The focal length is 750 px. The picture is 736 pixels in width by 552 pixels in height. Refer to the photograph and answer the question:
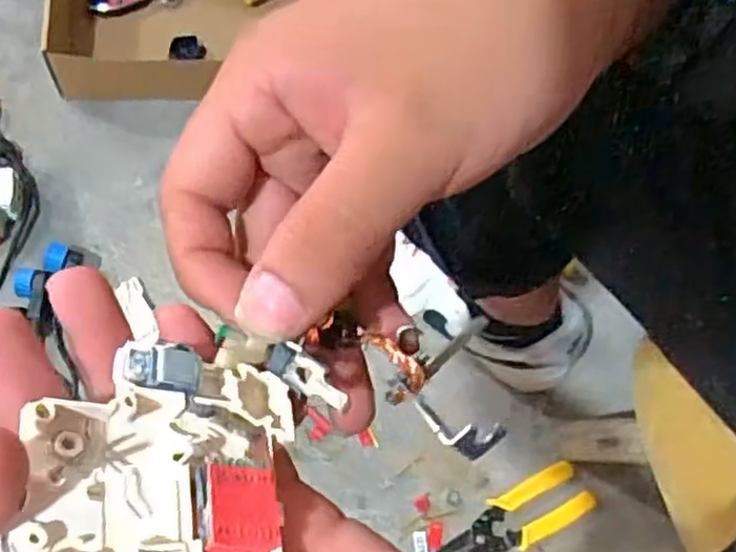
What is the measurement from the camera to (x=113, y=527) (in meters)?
0.156

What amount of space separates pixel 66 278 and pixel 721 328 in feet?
1.170

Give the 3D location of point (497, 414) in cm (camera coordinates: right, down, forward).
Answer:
(12.7, 14.3, 77.7)

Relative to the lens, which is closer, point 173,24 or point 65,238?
point 65,238

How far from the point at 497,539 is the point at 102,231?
0.515 m

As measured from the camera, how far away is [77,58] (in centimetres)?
78.3

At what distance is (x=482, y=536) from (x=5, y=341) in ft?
2.084

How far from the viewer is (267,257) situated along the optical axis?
0.601 ft

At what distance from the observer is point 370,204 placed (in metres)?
0.180

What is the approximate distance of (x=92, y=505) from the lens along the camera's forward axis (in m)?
0.155

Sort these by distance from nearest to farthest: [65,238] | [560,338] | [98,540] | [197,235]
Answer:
[98,540] → [197,235] → [560,338] → [65,238]

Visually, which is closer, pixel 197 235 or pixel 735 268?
pixel 197 235

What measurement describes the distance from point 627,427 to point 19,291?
1.958ft

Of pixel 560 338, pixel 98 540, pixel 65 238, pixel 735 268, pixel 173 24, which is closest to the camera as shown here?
pixel 98 540

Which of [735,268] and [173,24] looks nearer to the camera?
[735,268]

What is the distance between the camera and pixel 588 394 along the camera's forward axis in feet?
2.586

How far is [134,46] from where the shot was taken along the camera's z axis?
83.4cm

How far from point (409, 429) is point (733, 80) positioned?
463 millimetres

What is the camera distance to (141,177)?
821 millimetres

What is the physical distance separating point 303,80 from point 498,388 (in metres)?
0.637

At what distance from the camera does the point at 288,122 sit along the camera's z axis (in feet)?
0.644

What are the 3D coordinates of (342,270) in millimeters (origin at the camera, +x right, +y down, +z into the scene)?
(-7, -1, 181)

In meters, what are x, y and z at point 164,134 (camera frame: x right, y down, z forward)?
(-0.228, -0.155, 0.834)
